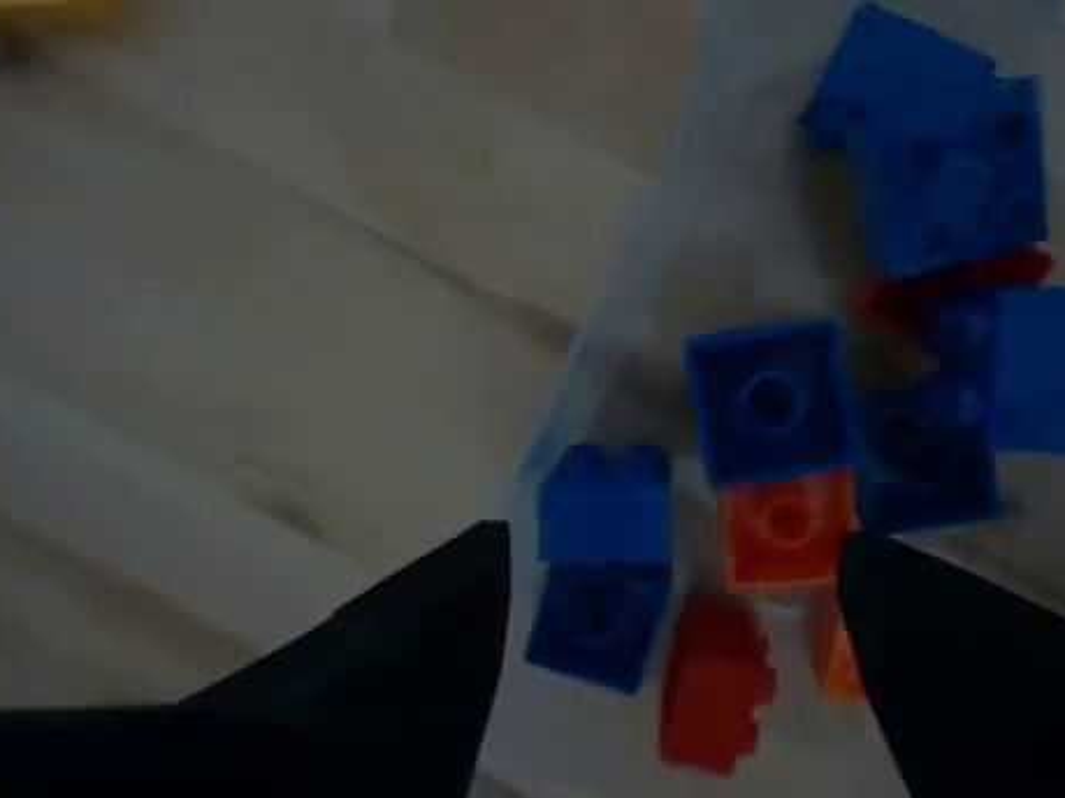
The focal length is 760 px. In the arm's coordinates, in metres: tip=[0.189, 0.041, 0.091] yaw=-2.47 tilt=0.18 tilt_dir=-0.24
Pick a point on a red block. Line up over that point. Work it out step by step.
Red block: at (722, 676)
Where the gripper would land: (689, 451)
Offset right in the picture ≈ 0.009 m
Offset up in the picture ≈ -0.057 m
Picture right, in the arm's axes = (cos(yaw), sin(yaw)) = (cos(-2.47), sin(-2.47)) = (-0.783, -0.622)
Picture up, in the arm's axes = (-sin(yaw), cos(yaw)) = (0.622, -0.783)
Move = offset right * picture right + offset up * picture up = 0.009 * (-0.783, -0.622) + (-0.057) * (0.622, -0.783) = (-0.043, 0.039) m
New position = tip + move = (0.189, 0.041) + (-0.043, 0.039) = (0.146, 0.080) m
Distance to move = sqrt((-0.043)^2 + 0.039^2) = 0.058 m
Lined up before moving (within 0.02 m)? 0.058 >= 0.02, so no
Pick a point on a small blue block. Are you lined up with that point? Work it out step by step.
Small blue block: at (769, 372)
Where the gripper would land: (689, 451)
Offset right in the picture ≈ 0.016 m
Offset up in the picture ≈ 0.018 m
Picture right, in the arm's axes = (cos(yaw), sin(yaw)) = (cos(-2.47), sin(-2.47)) = (-0.783, -0.622)
Picture up, in the arm's axes = (-sin(yaw), cos(yaw)) = (0.622, -0.783)
Move = offset right * picture right + offset up * picture up = 0.016 * (-0.783, -0.622) + 0.018 * (0.622, -0.783) = (-0.001, -0.024) m
New position = tip + move = (0.189, 0.041) + (-0.001, -0.024) = (0.188, 0.017) m
Distance to move = sqrt((-0.001)^2 + (-0.024)^2) = 0.024 m
Lined up (within 0.02 m)? 0.024 >= 0.02, so no
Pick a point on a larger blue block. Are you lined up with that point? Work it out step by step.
Larger blue block: at (602, 495)
Where the gripper would land: (689, 451)
Offset right in the picture ≈ -0.021 m
Offset up in the picture ≈ -0.013 m
Picture right, in the arm's axes = (cos(yaw), sin(yaw)) = (cos(-2.47), sin(-2.47)) = (-0.783, -0.622)
Picture up, in the arm's axes = (-sin(yaw), cos(yaw)) = (0.622, -0.783)
Move = offset right * picture right + offset up * picture up = -0.021 * (-0.783, -0.622) + (-0.013) * (0.622, -0.783) = (0.008, 0.023) m
New position = tip + move = (0.189, 0.041) + (0.008, 0.023) = (0.197, 0.064) m
Distance to move = sqrt(0.008^2 + 0.023^2) = 0.024 m
Lined up (within 0.02 m)? 0.024 >= 0.02, so no
